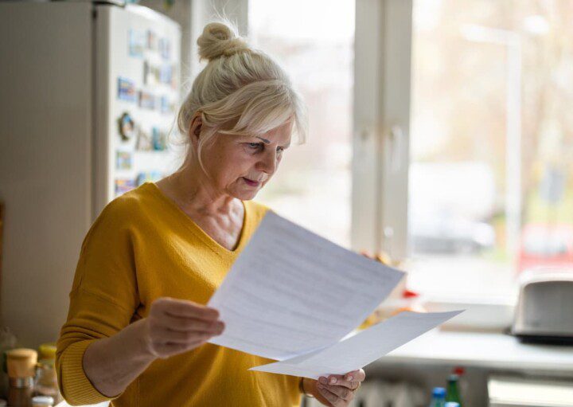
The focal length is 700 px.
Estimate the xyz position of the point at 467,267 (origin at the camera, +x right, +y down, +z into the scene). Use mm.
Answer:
(628, 221, 2414)

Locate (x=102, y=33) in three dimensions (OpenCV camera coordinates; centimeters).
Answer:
(-47, -43, 177)

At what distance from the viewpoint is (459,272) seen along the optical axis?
2.42 m

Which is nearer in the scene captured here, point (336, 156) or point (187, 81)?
point (187, 81)

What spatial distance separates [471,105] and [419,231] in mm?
465

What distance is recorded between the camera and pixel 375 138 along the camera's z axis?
237cm

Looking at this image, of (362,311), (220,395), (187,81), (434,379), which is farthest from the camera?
(434,379)

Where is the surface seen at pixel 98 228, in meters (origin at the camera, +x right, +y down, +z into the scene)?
(-0.29, 0.04, 1.06)

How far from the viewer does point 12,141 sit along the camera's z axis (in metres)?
1.79

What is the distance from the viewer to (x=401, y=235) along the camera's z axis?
2381 millimetres

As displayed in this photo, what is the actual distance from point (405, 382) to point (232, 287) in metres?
1.53

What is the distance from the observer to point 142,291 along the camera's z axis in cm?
106

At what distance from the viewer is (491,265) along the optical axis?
7.89 ft

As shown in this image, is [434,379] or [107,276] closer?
[107,276]

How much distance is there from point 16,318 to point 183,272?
922 mm

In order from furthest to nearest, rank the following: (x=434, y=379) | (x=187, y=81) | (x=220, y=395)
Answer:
(x=434, y=379)
(x=187, y=81)
(x=220, y=395)

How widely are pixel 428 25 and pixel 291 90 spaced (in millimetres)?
1340

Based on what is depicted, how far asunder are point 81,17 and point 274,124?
894 mm

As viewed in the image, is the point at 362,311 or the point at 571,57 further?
the point at 571,57

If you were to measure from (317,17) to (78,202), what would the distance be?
107cm

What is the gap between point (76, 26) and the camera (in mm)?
1778

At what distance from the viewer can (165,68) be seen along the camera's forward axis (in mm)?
2055

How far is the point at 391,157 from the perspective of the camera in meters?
2.36
